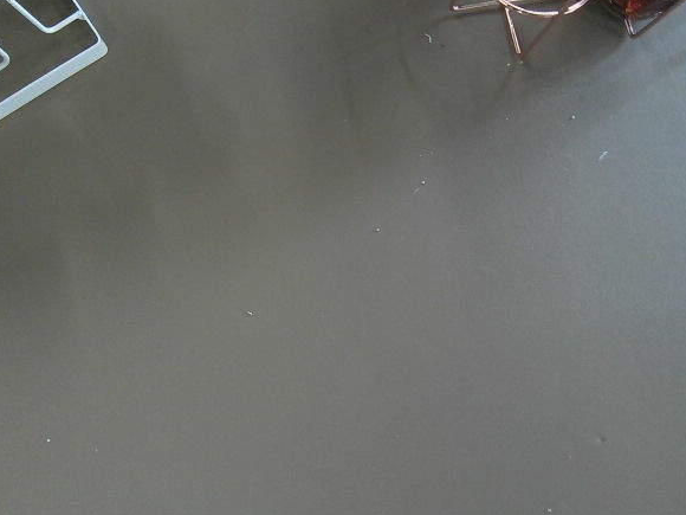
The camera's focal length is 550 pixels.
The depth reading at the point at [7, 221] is 36 cm.
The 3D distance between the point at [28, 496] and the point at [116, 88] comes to 27 cm.
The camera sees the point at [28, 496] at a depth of 34 cm.
